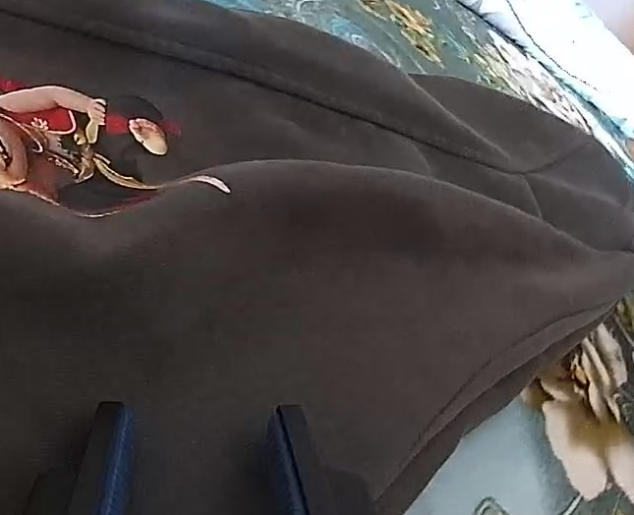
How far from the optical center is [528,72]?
0.672 meters

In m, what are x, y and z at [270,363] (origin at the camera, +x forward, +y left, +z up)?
(0.136, 0.010, -0.024)

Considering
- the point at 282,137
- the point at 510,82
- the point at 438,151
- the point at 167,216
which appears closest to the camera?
the point at 167,216

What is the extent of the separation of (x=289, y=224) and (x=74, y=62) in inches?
3.31

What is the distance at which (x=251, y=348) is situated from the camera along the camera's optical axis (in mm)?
135

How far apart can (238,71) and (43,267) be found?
123 mm

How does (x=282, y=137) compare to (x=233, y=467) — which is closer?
(x=233, y=467)

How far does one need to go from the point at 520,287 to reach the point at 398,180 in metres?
0.064

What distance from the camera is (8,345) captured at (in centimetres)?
10.2

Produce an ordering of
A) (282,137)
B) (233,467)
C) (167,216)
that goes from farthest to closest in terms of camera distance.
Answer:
1. (282,137)
2. (167,216)
3. (233,467)

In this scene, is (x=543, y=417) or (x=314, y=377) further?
(x=543, y=417)

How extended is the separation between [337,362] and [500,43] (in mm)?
644

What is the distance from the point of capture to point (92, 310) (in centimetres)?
11.6

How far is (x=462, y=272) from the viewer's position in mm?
197

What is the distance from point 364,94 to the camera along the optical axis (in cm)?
24.3

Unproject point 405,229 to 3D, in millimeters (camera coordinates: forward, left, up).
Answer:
(186, -27, 9)

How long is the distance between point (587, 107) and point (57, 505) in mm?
913

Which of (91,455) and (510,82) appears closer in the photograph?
(91,455)

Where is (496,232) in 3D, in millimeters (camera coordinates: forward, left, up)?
(220, -67, 9)

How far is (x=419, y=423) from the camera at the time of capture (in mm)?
149

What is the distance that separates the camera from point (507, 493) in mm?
189

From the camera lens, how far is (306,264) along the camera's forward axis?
157 millimetres

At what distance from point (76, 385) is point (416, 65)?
0.358 m
